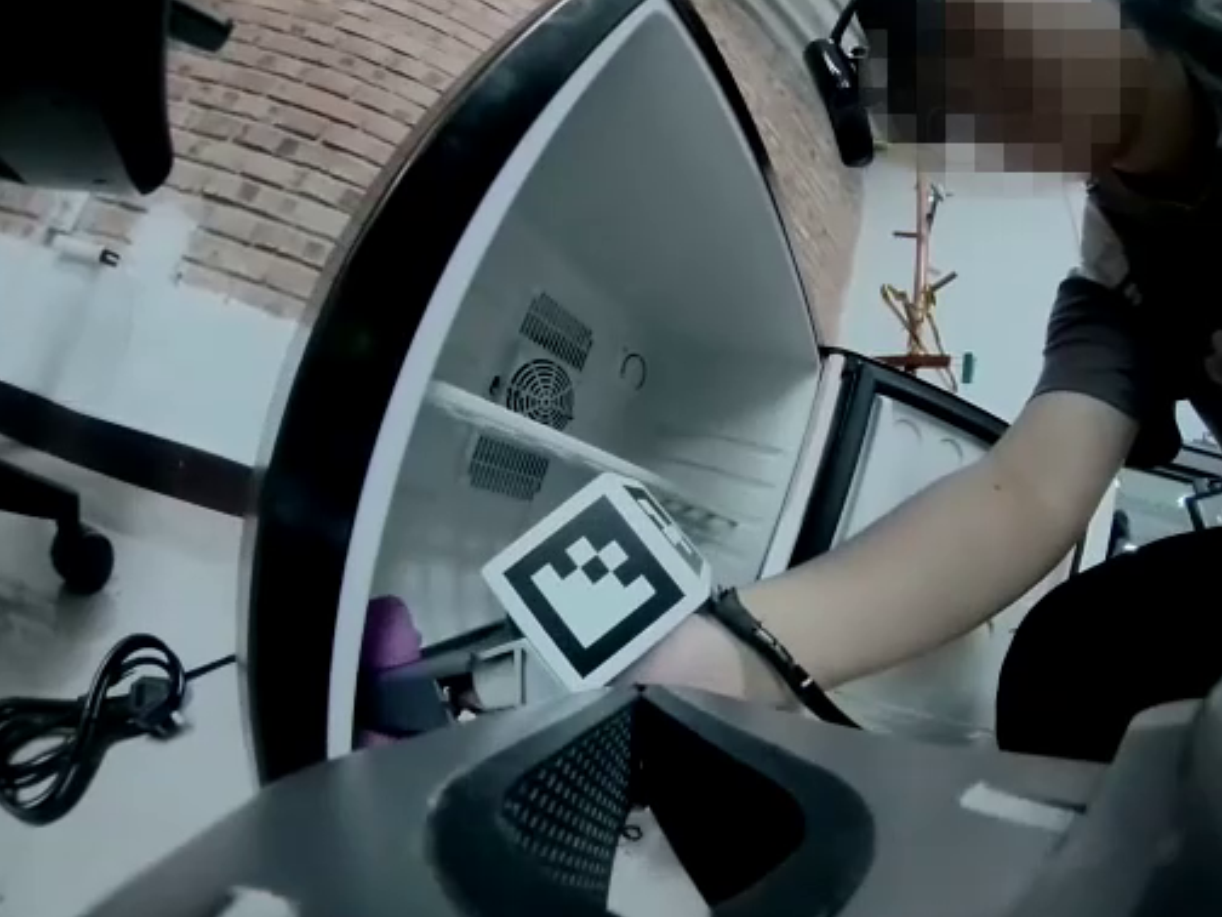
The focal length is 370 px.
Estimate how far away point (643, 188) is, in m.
0.203
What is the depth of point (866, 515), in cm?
34.2
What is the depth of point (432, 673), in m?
0.145
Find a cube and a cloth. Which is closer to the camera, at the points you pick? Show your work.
Cube: pixel (602, 585), depth ≈ 13.7 cm
Cloth: pixel (389, 639), depth ≈ 18.5 cm
Compare the depths: 13.7 < 18.5
Closer to the camera: cube
